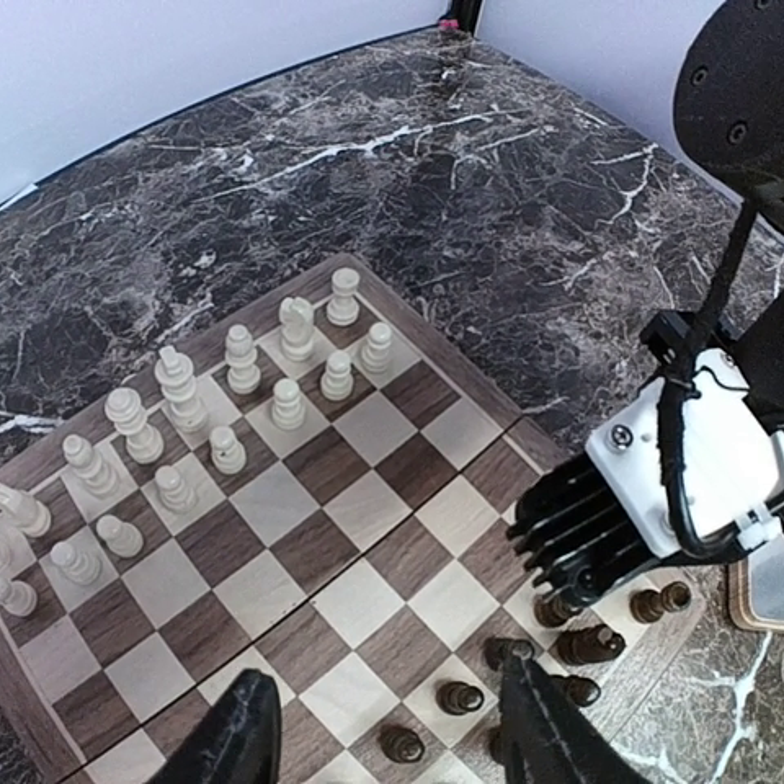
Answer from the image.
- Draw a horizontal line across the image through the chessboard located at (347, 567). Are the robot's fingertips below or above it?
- Below.
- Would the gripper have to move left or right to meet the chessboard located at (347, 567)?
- Left.
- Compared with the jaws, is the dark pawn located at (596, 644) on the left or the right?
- Right.
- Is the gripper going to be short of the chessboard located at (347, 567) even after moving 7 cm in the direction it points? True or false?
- True.
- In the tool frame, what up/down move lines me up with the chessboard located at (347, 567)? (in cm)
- Down 8 cm.
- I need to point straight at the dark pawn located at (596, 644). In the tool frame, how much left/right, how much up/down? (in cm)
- Right 9 cm / down 9 cm.
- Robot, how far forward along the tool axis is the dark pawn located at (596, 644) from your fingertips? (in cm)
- 8 cm.
